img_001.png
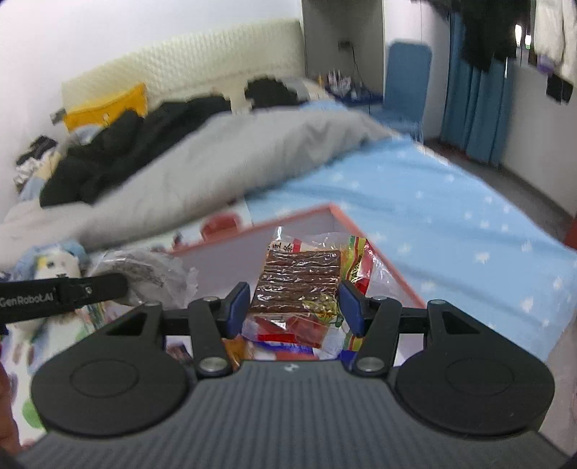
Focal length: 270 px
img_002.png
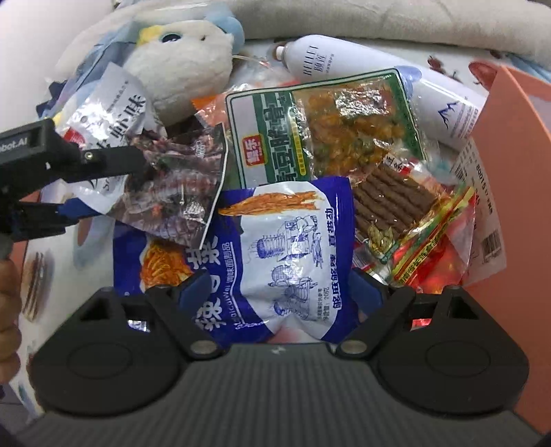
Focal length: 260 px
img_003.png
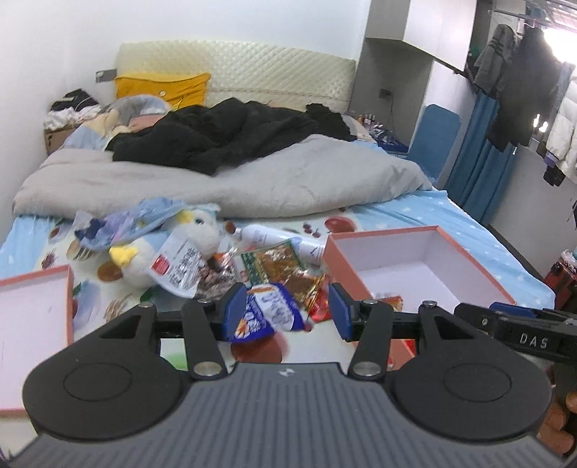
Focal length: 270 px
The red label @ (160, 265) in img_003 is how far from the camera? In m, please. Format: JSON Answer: {"result_m": 0.431}
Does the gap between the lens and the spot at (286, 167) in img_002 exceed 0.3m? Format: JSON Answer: {"result": false}
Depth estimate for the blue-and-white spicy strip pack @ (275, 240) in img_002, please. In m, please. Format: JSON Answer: {"result_m": 0.150}
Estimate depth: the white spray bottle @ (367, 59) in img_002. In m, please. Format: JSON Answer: {"result_m": 0.182}
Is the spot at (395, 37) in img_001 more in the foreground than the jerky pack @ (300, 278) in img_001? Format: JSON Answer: {"result": false}
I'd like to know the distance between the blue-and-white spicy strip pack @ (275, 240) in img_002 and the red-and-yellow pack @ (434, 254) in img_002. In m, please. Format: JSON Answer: {"result_m": 0.100}
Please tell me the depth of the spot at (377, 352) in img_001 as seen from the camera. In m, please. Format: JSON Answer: {"result_m": 0.061}
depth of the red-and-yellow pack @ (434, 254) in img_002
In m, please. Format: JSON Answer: {"result_m": 0.138}
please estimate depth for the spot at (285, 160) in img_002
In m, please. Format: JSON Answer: {"result_m": 0.190}
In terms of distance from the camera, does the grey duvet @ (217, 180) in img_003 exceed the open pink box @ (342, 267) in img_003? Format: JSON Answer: {"result": true}
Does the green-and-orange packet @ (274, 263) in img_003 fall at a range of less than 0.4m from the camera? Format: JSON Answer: {"result": false}
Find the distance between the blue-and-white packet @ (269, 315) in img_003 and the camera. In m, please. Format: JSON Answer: {"result_m": 0.457}
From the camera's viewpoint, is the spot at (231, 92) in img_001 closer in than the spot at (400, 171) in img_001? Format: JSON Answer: {"result": false}
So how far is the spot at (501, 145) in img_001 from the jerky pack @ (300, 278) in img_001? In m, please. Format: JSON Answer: {"result_m": 2.309}
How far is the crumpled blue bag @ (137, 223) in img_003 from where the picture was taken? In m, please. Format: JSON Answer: {"result_m": 0.484}
